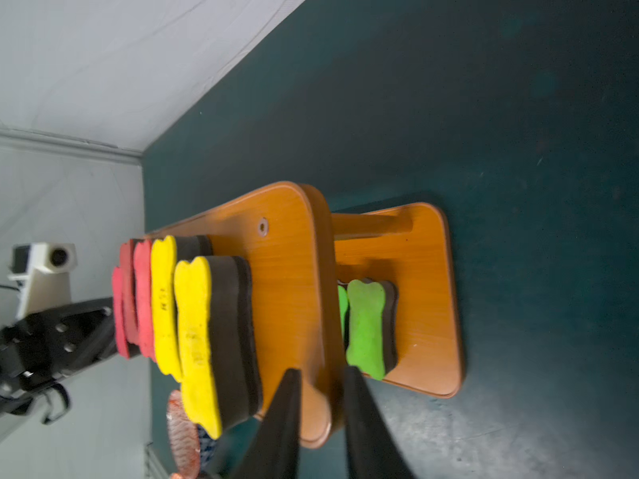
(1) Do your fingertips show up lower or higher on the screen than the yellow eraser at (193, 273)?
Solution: In the picture, the fingertips appear lower than the yellow eraser at (193, 273).
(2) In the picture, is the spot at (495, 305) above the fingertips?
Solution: Yes.
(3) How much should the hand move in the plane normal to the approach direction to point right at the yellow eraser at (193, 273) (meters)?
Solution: To line the gripper up with the yellow eraser at (193, 273) in its own frame, it should move 0.058 meters left and 0.020 meters up.
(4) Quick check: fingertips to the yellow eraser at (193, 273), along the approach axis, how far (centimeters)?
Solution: 3.7 centimeters.
